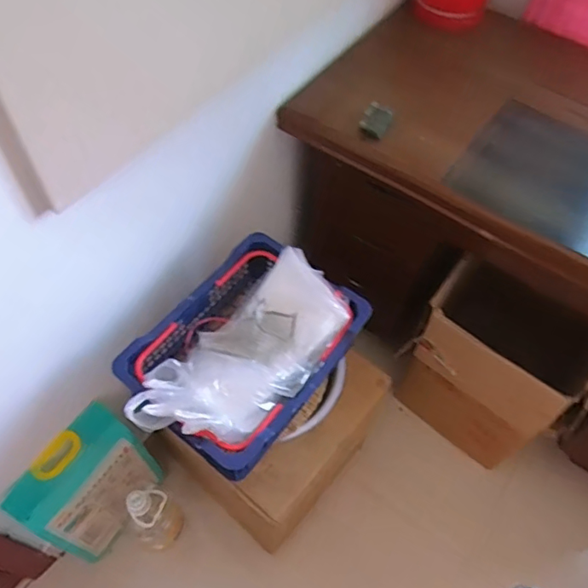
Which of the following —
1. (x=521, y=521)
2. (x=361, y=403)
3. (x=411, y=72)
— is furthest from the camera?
(x=521, y=521)

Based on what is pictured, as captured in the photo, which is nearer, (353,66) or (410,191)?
(410,191)

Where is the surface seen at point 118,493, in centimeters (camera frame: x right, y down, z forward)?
(-38.1, 43.3, 117.0)

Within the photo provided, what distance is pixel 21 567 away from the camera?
1154 millimetres

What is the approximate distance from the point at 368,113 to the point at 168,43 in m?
0.442

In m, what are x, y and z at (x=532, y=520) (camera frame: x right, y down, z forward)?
(0.618, 0.587, 1.401)

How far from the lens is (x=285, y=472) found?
1.036 m

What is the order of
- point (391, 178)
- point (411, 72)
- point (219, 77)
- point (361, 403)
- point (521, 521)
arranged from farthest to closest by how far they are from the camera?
point (521, 521)
point (411, 72)
point (361, 403)
point (391, 178)
point (219, 77)

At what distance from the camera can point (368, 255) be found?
139.6 centimetres

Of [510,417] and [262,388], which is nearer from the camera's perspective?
[262,388]

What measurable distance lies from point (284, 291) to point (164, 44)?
0.441 meters

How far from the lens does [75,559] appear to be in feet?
4.225

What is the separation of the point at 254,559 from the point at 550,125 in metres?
1.281

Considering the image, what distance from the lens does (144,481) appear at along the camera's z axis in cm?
121.8

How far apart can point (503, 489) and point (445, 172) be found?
35.29 inches

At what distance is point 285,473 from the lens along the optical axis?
1034mm

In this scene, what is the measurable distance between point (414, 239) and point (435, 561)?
83.4 centimetres

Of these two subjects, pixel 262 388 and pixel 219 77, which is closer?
pixel 219 77

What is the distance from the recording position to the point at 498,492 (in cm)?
139.2

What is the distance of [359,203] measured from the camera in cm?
134.0

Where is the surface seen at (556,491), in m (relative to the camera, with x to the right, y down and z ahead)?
(0.684, 0.513, 1.405)

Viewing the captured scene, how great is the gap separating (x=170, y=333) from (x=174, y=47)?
46.8 centimetres

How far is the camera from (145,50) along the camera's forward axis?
2.023ft
